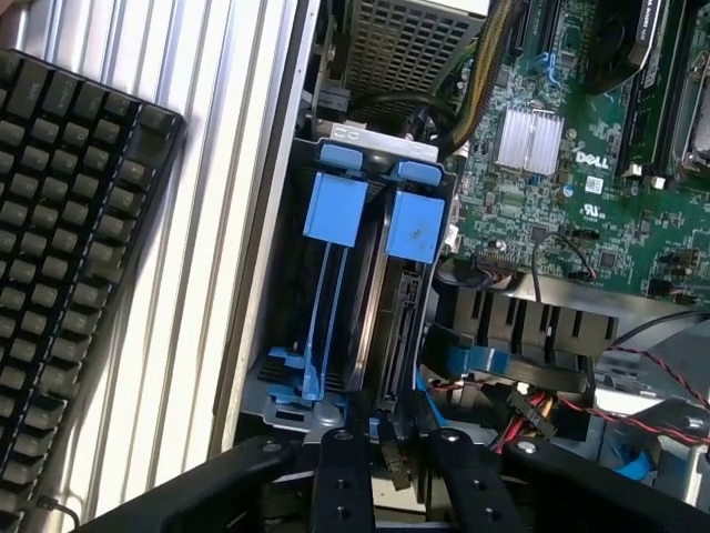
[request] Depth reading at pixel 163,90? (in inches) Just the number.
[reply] 12.7
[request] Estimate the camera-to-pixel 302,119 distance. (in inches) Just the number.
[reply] 8.0
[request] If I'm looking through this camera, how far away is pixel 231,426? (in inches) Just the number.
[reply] 6.3
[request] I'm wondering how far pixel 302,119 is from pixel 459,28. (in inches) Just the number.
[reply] 3.1
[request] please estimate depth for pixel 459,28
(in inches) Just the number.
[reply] 7.1
